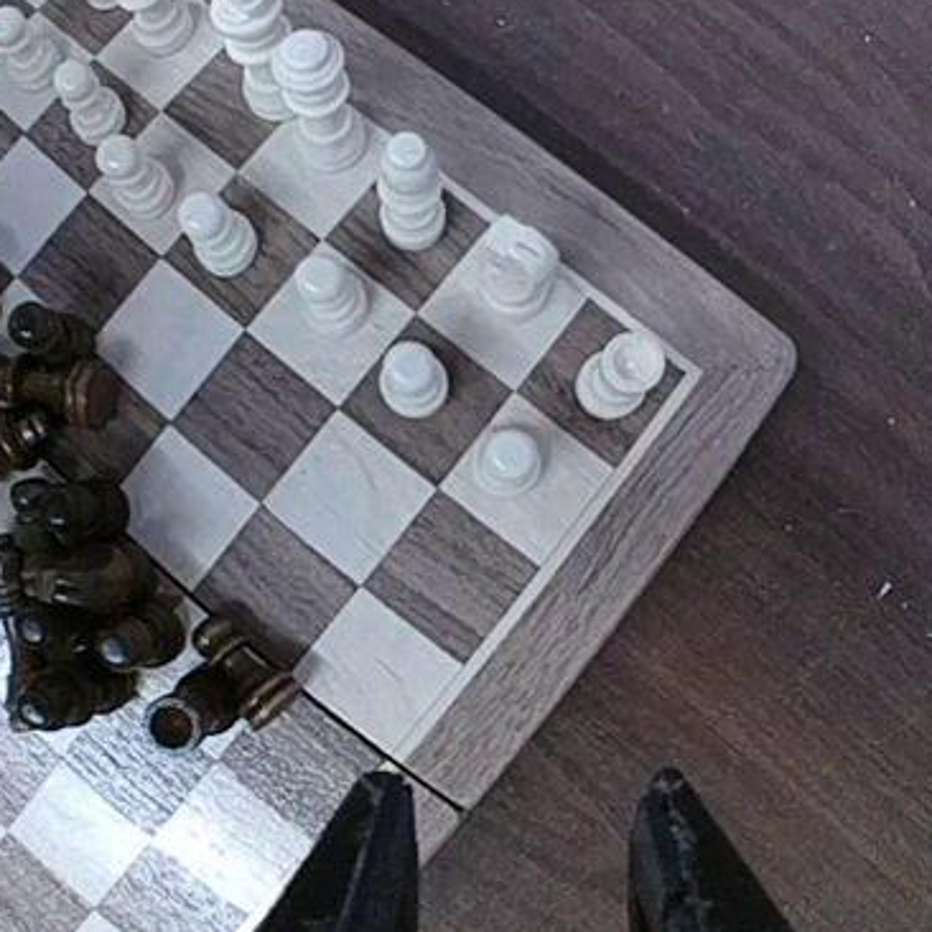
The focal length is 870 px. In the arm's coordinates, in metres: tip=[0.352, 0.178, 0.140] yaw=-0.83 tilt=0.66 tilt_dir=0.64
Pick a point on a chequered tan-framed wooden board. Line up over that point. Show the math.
Chequered tan-framed wooden board: pixel (436, 612)
Where the gripper would land: (491, 686)
Gap right in the picture ≈ -0.013 m
Gap up in the picture ≈ 0.019 m
Picture right, in the arm's axes = (cos(yaw), sin(yaw)) = (cos(-0.83), sin(-0.83)) = (0.675, -0.738)
Picture up, in the arm's axes = (-sin(yaw), cos(yaw)) = (0.738, 0.675)
Move = gap right × picture right + gap up × picture up = -0.013 × (0.675, -0.738) + 0.019 × (0.738, 0.675) = (0.005, 0.022) m
New position = tip + move = (0.352, 0.178) + (0.005, 0.022) = (0.357, 0.200) m
Length of the move = √(0.005² + 0.022²) = 0.023 m
Lined up already (within 0.02 m)? 0.023 ≥ 0.02, so no
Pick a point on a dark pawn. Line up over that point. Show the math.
Dark pawn: pixel (57, 337)
Where the gripper would land: (491, 686)
Gap right in the picture ≈ -0.102 m
Gap up in the picture ≈ 0.080 m
Picture right, in the arm's axes = (cos(yaw), sin(yaw)) = (cos(-0.83), sin(-0.83)) = (0.675, -0.738)
Picture up, in the arm's axes = (-sin(yaw), cos(yaw)) = (0.738, 0.675)
Move = gap right × picture right + gap up × picture up = -0.102 × (0.675, -0.738) + 0.080 × (0.738, 0.675) = (-0.010, 0.129) m
New position = tip + move = (0.352, 0.178) + (-0.010, 0.129) = (0.342, 0.307) m
Length of the move = √((-0.010)² + 0.129²) = 0.129 m
Lined up already (within 0.02 m)? 0.129 ≥ 0.02, so no
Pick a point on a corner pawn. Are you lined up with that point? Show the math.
Corner pawn: pixel (98, 110)
Where the gripper would land: (491, 686)
Gap right in the picture ≈ -0.103 m
Gap up in the picture ≈ 0.143 m
Picture right, in the arm's axes = (cos(yaw), sin(yaw)) = (cos(-0.83), sin(-0.83)) = (0.675, -0.738)
Picture up, in the arm's axes = (-sin(yaw), cos(yaw)) = (0.738, 0.675)
Move = gap right × picture right + gap up × picture up = -0.103 × (0.675, -0.738) + 0.143 × (0.738, 0.675) = (0.036, 0.173) m
New position = tip + move = (0.352, 0.178) + (0.036, 0.173) = (0.388, 0.351) m
Length of the move = √(0.036² + 0.173²) = 0.177 m
Lined up (within 0.02 m)? 0.177 ≥ 0.02, so no
